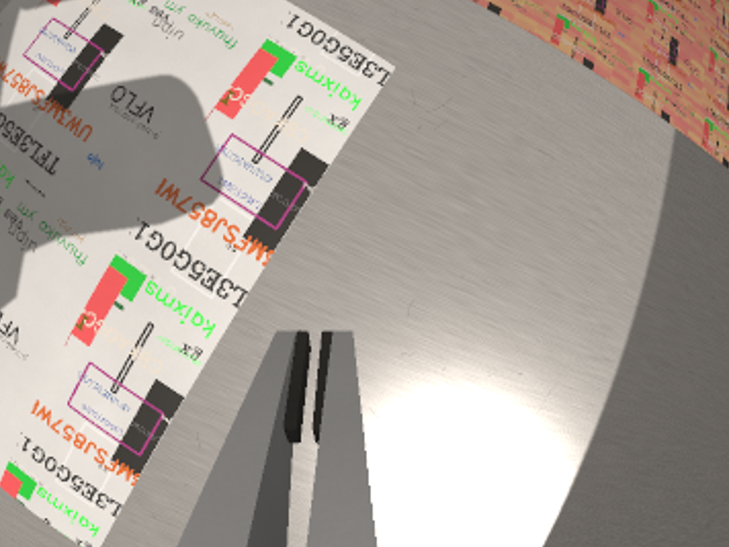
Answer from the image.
point (488, 226) depth: 23.3 centimeters
point (660, 408) camera distance: 25.2 centimeters
depth to point (152, 402): 20.4 centimeters
point (693, 29) depth value: 129.7 centimeters
point (201, 408) distance from lens: 20.8 centimeters
lens-to-point (130, 296) distance: 20.3 centimeters
depth to point (183, 136): 20.7 centimeters
